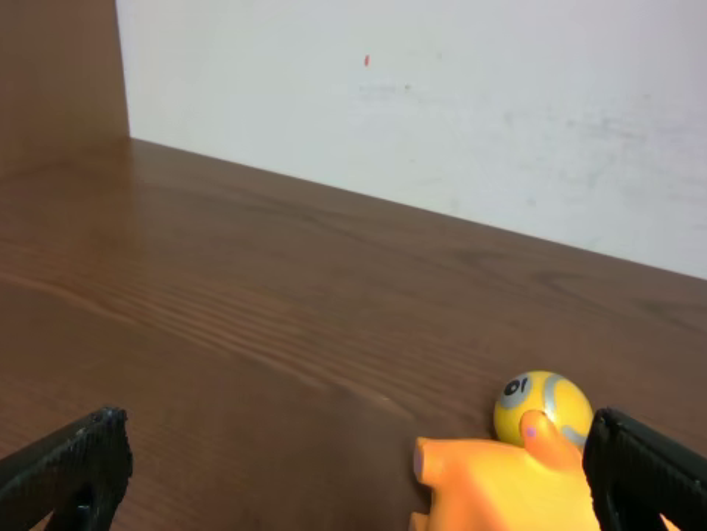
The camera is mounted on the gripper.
Question: fingertips to the orange toy, full move in tool frame pls
Answer: Right by 0.071m / down by 0.110m / forward by 0.077m.

Question: how far forward must the claw go to be level with the yellow ball
Answer: ~0.150m.

Question: By how much, and which way, is the yellow ball off to the side of the gripper?
Answer: Right by 0.112m.

